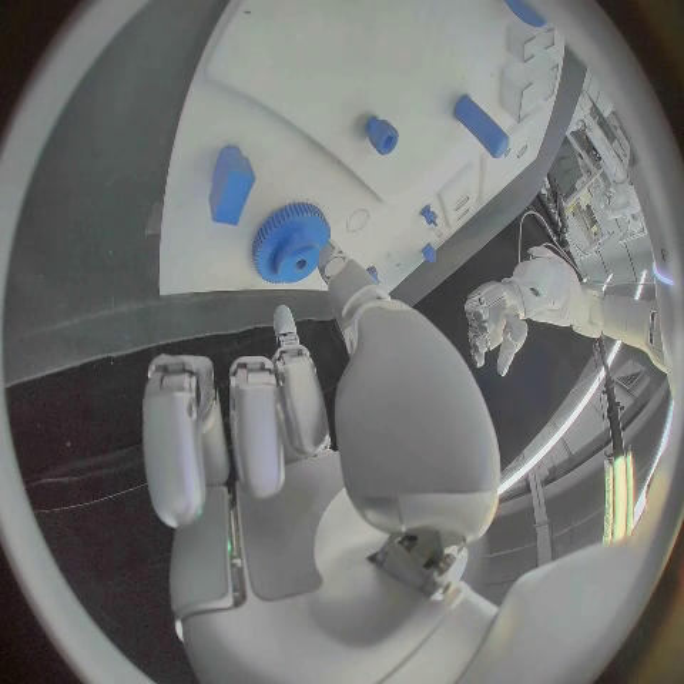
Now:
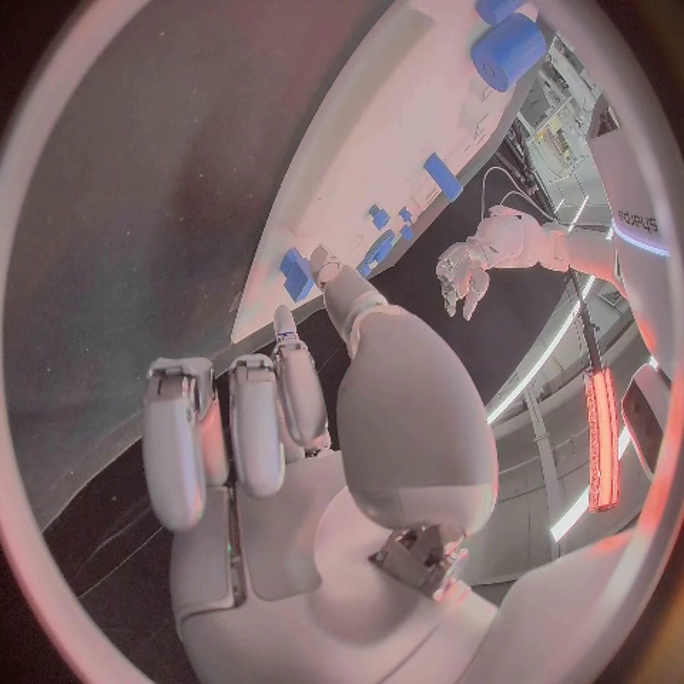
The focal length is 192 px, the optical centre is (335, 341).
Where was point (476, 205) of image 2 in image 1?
[505, 262]
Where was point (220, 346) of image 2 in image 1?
[146, 294]
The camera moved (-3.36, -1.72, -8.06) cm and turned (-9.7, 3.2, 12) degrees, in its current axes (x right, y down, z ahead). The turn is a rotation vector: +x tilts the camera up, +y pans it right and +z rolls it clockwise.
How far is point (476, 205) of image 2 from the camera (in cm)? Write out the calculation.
Match in image 1: (505, 262)
Lens distortion: too large to triangulate
Depth ≈ 67.6 cm
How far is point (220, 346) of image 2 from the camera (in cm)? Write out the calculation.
Match in image 1: (146, 294)
Lens distortion: too large to triangulate
Depth ≈ 16.5 cm
